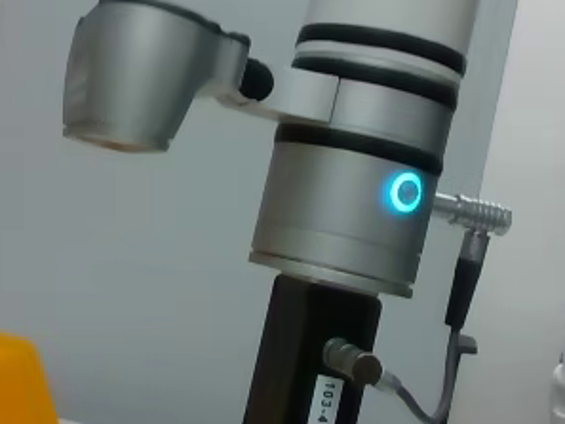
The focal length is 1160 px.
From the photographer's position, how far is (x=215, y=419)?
91.1 cm

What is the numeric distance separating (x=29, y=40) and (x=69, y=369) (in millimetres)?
260

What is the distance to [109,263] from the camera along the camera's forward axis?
0.898 metres

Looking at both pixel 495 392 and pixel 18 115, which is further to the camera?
pixel 495 392

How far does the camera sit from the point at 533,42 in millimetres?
2671

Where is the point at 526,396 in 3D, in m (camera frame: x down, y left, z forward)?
(0.413, -0.539, 2.674)

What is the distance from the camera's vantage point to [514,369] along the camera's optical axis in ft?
8.796

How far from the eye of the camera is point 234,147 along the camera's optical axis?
89.7 centimetres

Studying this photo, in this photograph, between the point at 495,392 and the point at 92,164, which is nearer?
the point at 92,164

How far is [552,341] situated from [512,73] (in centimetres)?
60.6

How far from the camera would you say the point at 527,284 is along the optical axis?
8.782ft

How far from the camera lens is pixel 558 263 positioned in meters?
2.661

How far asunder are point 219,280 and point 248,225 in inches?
1.92

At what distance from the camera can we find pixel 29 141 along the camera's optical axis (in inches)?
34.92

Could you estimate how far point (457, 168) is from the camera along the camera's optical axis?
3.049 feet

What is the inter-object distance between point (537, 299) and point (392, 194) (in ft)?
7.554

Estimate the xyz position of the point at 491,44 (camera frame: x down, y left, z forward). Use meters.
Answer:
(-0.131, -0.161, 0.926)

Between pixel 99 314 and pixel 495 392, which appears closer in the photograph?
pixel 99 314

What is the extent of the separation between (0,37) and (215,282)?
25.4 cm

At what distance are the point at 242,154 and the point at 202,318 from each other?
132mm

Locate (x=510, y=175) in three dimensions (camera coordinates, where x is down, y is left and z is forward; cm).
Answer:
(-8.2, -51.0, 268.5)
